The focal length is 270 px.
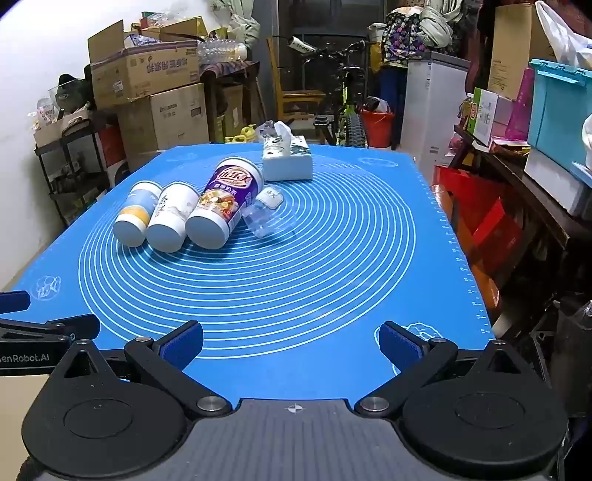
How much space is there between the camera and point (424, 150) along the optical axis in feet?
4.276

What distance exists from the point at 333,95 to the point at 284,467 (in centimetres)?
171.3

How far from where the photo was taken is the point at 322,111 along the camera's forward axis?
62.16 inches

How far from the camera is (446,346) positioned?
3.16 inches

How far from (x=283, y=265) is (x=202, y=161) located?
41.6 cm

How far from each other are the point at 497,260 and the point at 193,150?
3.057 feet

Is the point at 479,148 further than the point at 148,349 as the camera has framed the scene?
Yes

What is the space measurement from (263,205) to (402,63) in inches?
74.60

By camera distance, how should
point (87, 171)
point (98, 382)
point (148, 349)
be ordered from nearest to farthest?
point (98, 382)
point (148, 349)
point (87, 171)

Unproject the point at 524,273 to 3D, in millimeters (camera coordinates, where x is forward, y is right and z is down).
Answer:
(536, 604, 36)

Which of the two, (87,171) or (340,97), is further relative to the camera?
(340,97)

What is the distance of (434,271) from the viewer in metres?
0.289

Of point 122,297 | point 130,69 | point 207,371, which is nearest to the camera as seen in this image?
point 207,371

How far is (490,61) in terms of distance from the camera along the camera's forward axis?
0.690 m

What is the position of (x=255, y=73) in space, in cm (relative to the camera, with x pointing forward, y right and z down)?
(163.4, -27.0, -133.0)

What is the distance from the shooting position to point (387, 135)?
1.864 meters

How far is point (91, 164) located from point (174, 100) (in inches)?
19.30

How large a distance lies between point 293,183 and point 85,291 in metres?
0.368

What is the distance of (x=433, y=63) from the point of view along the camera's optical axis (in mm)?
970

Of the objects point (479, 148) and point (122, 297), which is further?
point (479, 148)

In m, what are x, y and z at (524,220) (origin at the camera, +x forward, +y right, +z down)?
(0.629, 0.716, -0.123)

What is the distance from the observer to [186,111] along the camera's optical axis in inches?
41.65

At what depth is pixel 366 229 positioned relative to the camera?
0.357m
